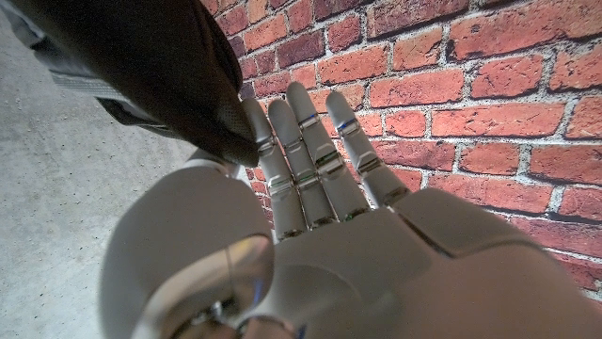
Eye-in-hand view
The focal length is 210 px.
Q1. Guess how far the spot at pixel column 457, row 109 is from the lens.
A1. 0.421 m, roughly.

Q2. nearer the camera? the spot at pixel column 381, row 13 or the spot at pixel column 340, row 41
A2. The spot at pixel column 381, row 13 sits closer.

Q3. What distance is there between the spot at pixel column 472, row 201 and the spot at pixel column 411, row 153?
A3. 0.153 m

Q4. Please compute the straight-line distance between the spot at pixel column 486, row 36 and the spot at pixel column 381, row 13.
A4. About 0.194 m.

